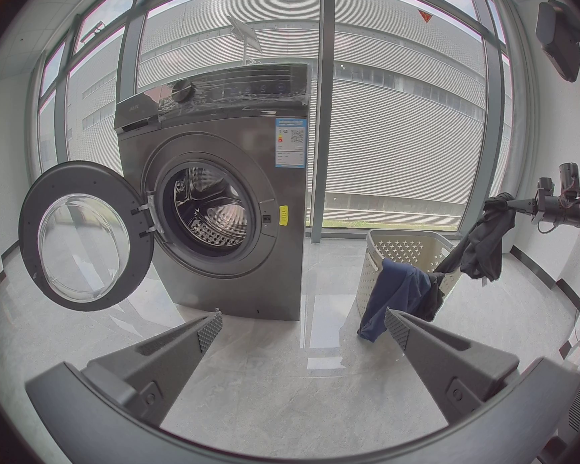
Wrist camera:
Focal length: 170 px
[request] between the perforated drum seen at (210, 213) and the surface at (192, 127) which is further from camera
Format: JSON
[reply] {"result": "perforated drum seen at (210, 213)"}
[request] depth of the surface at (447, 142)
Answer in m. Format: JSON
[reply] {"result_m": 0.924}
[request] From the camera's viewpoint, is the surface at (283, 308) closer in than the surface at (216, 96)? Format: JSON
[reply] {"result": false}
[request] What's the camera's distance to the surface at (398, 152)? Answer in m. Format: JSON
[reply] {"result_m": 1.022}
[request] The surface at (284, 330) closer than the surface at (218, 168)? Format: JSON
[reply] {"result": false}
